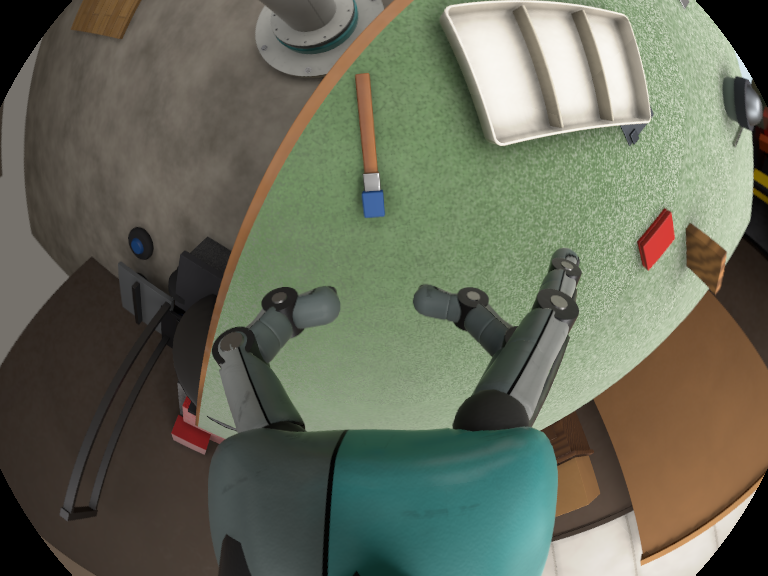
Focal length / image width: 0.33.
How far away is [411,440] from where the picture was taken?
3.6cm

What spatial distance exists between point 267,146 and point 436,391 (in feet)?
3.428

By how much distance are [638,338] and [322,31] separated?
133.5cm

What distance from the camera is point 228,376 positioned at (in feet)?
0.220

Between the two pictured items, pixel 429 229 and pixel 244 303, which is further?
pixel 244 303

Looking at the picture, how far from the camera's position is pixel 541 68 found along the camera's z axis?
6.03 inches

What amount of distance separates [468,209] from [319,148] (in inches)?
7.00

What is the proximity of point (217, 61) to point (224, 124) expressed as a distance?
303mm

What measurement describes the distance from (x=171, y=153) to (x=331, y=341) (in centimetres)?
123.5

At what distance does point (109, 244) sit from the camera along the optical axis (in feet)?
3.370

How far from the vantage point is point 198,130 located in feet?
2.488

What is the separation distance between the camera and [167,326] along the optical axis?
111.6 cm

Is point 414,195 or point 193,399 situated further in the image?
point 193,399

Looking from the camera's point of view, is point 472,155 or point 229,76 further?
point 229,76

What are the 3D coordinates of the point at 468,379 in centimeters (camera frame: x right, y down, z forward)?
(17.5, 19.0, 48.8)

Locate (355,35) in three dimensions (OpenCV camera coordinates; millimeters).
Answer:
(-99, -875, 573)

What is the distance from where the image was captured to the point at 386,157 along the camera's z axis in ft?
0.787

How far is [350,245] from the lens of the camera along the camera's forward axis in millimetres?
302

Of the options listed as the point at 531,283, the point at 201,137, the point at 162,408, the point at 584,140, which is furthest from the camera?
the point at 162,408

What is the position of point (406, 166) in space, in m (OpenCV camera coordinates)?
(0.023, -0.127, 0.246)

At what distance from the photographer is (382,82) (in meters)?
0.191

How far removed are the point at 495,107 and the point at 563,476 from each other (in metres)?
1.627

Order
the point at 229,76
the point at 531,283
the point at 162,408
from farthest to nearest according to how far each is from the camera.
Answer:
the point at 162,408
the point at 229,76
the point at 531,283
